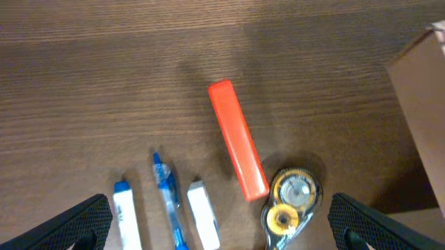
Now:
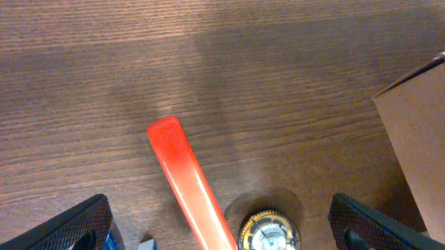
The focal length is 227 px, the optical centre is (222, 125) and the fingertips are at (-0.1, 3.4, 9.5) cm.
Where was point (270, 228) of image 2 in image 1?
[297, 182]
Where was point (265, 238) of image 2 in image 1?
[292, 189]
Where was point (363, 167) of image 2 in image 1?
[384, 141]
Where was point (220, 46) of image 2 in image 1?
[263, 33]
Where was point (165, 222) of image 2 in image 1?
[211, 168]
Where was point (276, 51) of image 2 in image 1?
[310, 37]
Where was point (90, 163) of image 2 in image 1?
[160, 117]
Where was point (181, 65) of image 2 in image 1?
[232, 47]
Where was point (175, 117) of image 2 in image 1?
[229, 80]
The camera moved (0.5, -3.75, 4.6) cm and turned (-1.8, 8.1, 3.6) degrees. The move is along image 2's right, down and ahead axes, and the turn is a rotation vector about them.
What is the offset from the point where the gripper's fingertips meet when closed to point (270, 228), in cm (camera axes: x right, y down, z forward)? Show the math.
In image 1: (297, 182)
Lens distortion: small
Without the rotation = (297, 182) rotated by (1.8, -8.1, -3.6) degrees = (265, 169)
Parallax in y = 169 - 228 = -59 px
Pixels from centre = 169 - 125 = 44 px
Depth = (focal length × move down - pixels from centre × move ahead) / parallax = (227 × (-3.75) - 44 × 4.6) / (-59) = (-851.25 - 202.4) / (-59) = -1053.65 / (-59) = 17.9 cm
Right of the camera = (x - centre x) × depth / focal length = (270 - 222) × 17.9 / 227 = 3.8 cm
Down from the camera = (y - centre y) × depth / focal length = (228 - 125) × 17.9 / 227 = 8.1 cm
From the fingertips = (right, down, depth) - fingertips = (3.8, 8.1, 17.9) - (-0.1, 3.4, 9.5) = (3.9, 4.7, 8.4) cm
Between the fingers? no
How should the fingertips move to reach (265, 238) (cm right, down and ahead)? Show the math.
In image 1: (292, 189)
Lens distortion: small
Without the rotation = (292, 189) rotated by (1.8, -8.1, -3.6) degrees = (261, 176)
Parallax in y = 176 - 238 = -62 px
Pixels from centre = 176 - 125 = 51 px
Depth = (focal length × move down - pixels from centre × move ahead) / parallax = (227 × (-3.75) - 51 × 4.6) / (-62) = (-851.25 - 234.6) / (-62) = -1085.85 / (-62) = 17.5 cm
Right of the camera = (x - centre x) × depth / focal length = (265 - 222) × 17.5 / 227 = 3.3 cm
Down from the camera = (y - centre y) × depth / focal length = (238 - 125) × 17.5 / 227 = 8.7 cm
From the fingertips = (right, down, depth) - fingertips = (3.3, 8.7, 17.5) - (-0.1, 3.4, 9.5) = (3.4, 5.3, 8.0) cm
Between the fingers? no
